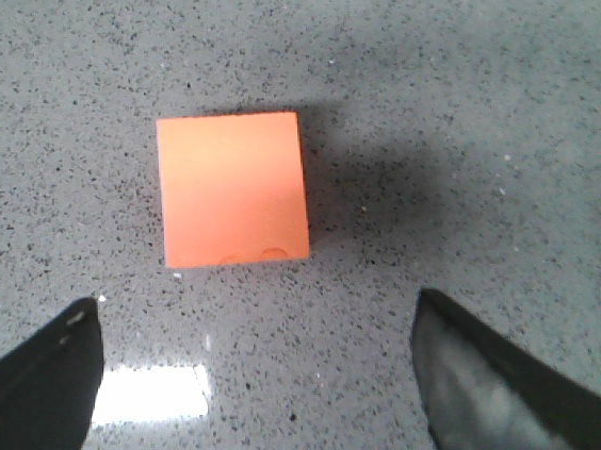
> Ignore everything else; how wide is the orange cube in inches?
2.3
